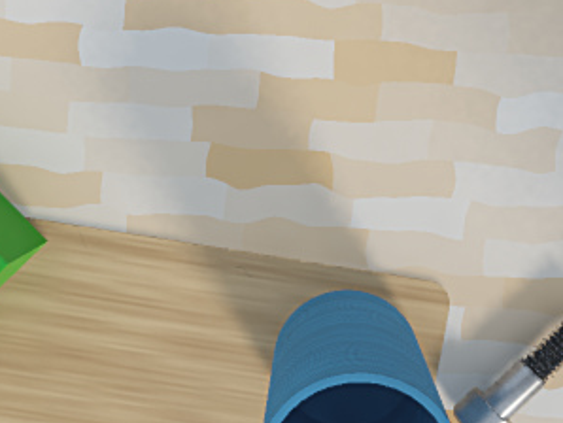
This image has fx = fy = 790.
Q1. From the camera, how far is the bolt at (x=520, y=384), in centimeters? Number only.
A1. 34.2

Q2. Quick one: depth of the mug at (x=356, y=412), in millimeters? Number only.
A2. 362

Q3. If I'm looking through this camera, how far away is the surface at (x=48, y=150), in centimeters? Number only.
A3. 35.5

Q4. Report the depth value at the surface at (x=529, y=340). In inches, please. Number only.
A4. 14.1

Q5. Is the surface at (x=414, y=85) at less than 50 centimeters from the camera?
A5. yes

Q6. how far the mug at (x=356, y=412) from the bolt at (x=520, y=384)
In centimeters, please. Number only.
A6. 7.4

